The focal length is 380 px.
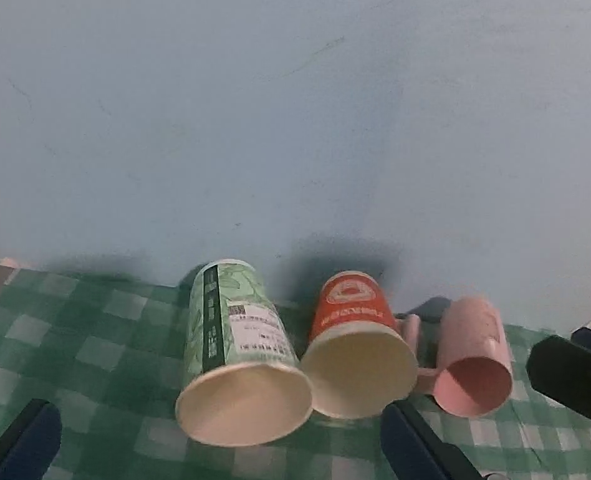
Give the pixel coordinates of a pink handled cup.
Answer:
[474,362]

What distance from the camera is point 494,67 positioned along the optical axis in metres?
0.26

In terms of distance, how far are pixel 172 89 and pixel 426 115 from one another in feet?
0.67

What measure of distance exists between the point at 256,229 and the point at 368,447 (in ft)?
0.72

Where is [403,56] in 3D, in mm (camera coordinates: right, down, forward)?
(89, -142, 268)

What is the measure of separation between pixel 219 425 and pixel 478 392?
0.25 meters

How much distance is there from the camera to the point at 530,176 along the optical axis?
0.31 m

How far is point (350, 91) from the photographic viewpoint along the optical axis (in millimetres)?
285

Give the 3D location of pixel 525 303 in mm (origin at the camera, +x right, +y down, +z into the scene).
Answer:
(285, 66, 403)

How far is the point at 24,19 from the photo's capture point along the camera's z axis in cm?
23.1

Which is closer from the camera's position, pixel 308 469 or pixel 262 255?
pixel 308 469

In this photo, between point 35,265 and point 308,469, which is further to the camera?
point 35,265

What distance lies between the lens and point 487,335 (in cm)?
32.6

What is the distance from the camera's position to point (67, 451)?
0.21 meters

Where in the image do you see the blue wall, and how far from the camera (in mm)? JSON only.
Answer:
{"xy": [221, 88], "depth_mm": 285}

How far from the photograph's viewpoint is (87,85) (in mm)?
275

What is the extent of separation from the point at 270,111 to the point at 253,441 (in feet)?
0.84

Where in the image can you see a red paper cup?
(358, 350)

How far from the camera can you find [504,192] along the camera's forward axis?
0.32 meters

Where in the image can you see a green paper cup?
(243,362)

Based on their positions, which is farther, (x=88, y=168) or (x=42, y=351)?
(x=88, y=168)
